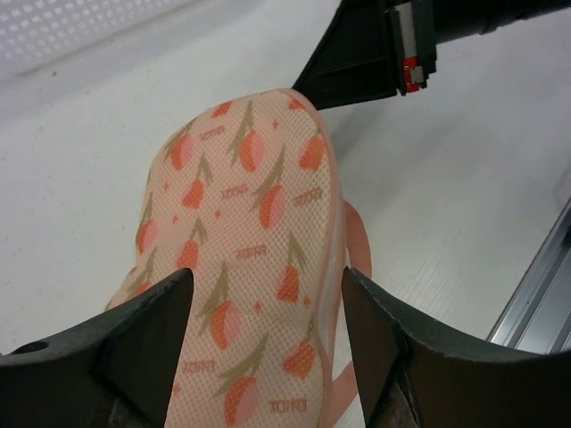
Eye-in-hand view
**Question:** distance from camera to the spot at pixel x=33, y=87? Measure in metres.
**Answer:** around 0.360 metres

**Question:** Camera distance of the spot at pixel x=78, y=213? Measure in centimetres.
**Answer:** around 31.2 centimetres

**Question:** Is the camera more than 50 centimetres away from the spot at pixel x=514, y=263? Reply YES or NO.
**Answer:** NO

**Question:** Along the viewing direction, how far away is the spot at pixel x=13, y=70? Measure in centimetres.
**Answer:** around 35.4 centimetres

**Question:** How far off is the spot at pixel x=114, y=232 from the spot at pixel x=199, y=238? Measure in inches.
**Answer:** around 4.7 inches

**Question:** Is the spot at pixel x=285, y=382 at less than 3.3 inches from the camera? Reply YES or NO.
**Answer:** NO

